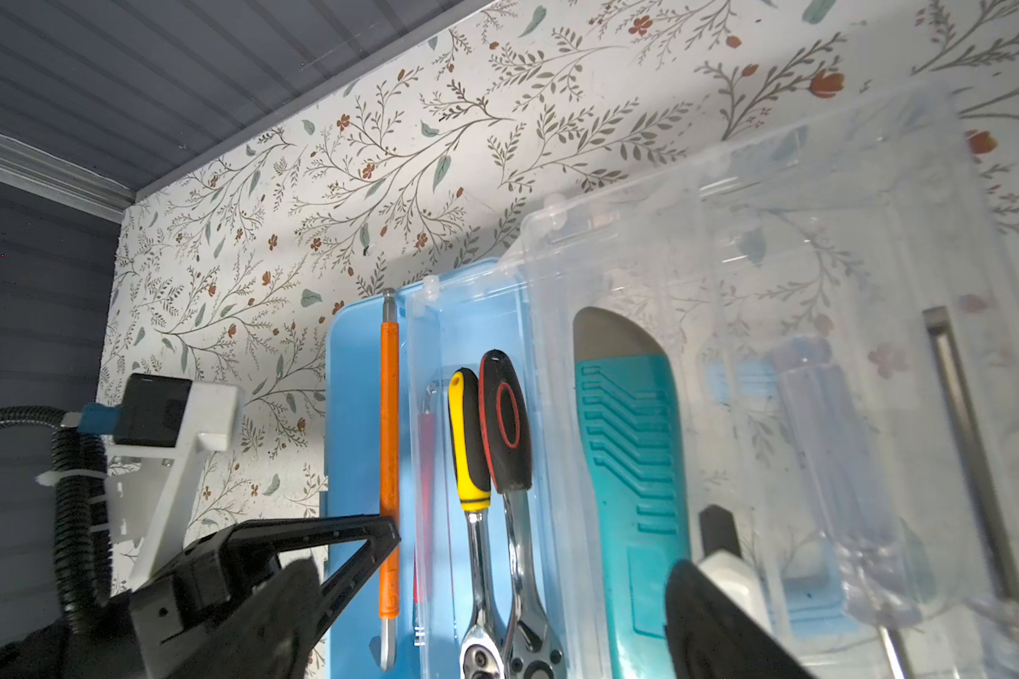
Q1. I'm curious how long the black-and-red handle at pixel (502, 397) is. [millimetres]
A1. 65 millimetres

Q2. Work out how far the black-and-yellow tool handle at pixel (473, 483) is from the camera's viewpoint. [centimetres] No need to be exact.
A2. 20 centimetres

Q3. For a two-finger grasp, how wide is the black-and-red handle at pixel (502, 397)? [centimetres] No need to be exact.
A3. 2 centimetres

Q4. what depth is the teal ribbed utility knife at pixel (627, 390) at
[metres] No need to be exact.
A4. 0.14 metres

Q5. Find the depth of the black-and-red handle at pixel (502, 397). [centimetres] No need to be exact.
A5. 20 centimetres

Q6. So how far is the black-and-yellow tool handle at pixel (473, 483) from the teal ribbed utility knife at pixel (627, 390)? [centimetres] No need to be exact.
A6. 9 centimetres

